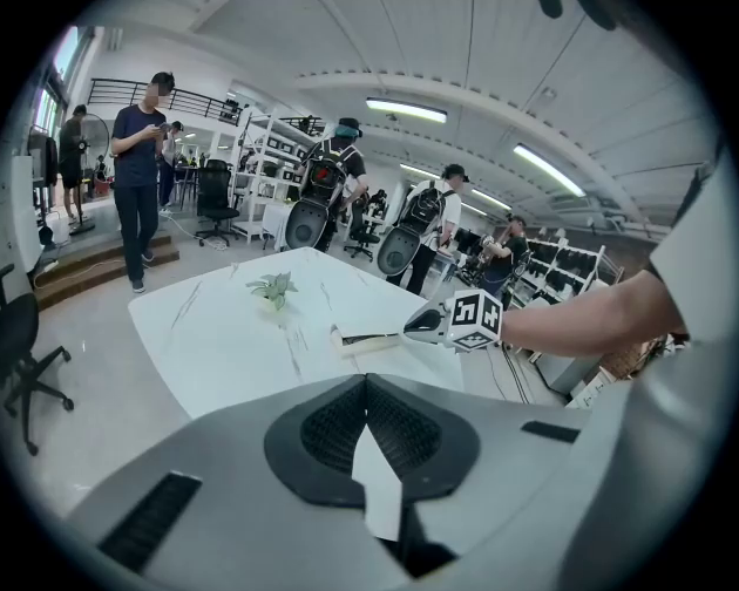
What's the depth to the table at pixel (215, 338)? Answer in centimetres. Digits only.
25.0
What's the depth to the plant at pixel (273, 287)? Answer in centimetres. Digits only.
33.7
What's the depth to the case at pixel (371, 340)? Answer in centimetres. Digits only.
38.9
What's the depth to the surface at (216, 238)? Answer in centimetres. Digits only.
201.3
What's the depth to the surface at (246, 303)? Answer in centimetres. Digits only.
35.5
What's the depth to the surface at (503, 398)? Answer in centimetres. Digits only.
137.7
